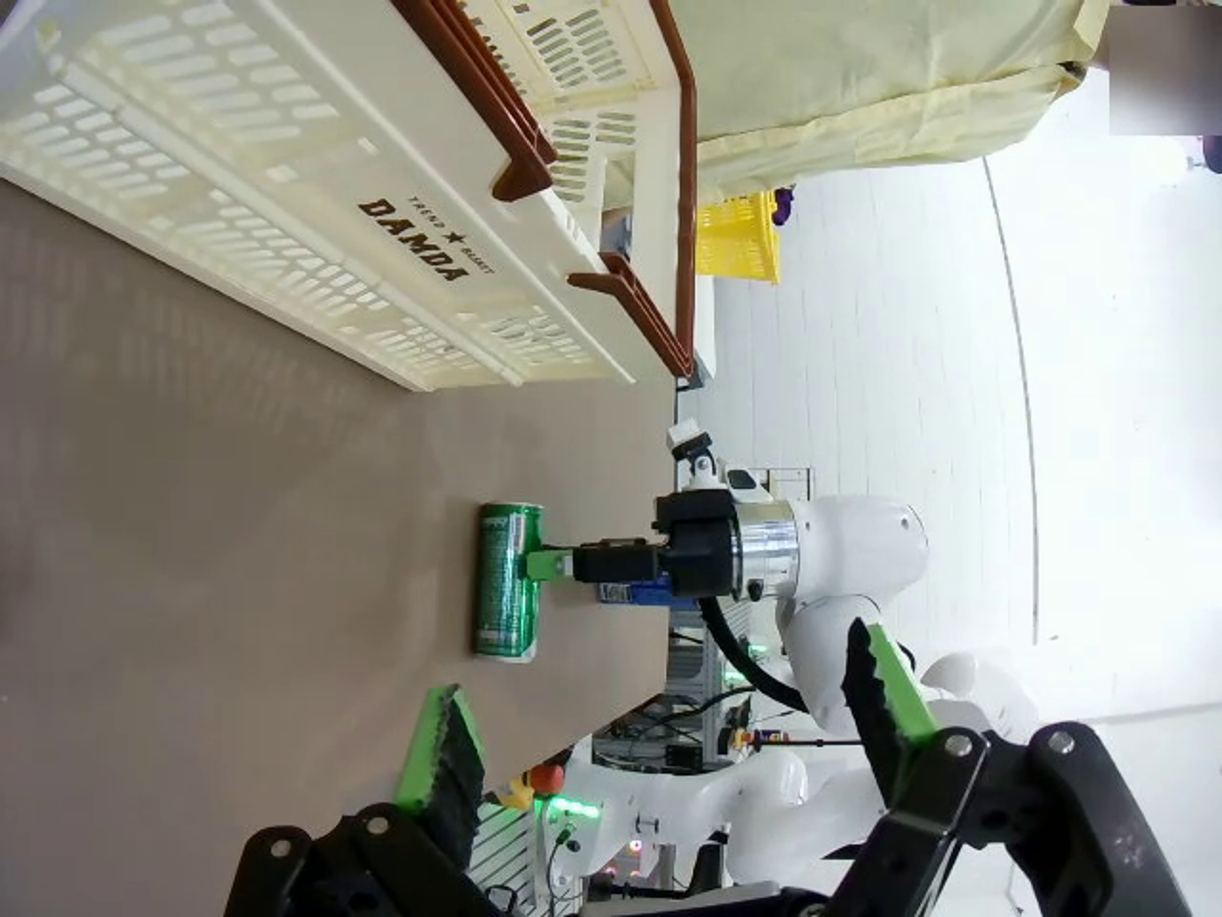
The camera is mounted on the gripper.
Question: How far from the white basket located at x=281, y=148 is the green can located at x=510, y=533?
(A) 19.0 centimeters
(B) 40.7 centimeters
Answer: (B)

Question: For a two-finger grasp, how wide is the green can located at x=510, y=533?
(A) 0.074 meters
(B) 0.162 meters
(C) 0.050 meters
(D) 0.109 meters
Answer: (C)

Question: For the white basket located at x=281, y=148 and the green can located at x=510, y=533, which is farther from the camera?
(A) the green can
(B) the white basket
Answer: (A)

